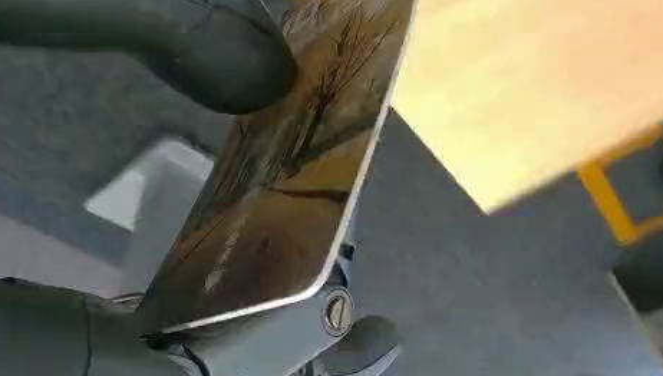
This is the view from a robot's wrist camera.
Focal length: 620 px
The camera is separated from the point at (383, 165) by 65.1 in.
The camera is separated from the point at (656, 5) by 15.3 in.
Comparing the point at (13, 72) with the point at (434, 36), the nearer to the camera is the point at (434, 36).
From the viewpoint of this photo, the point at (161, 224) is 50.3 in away.
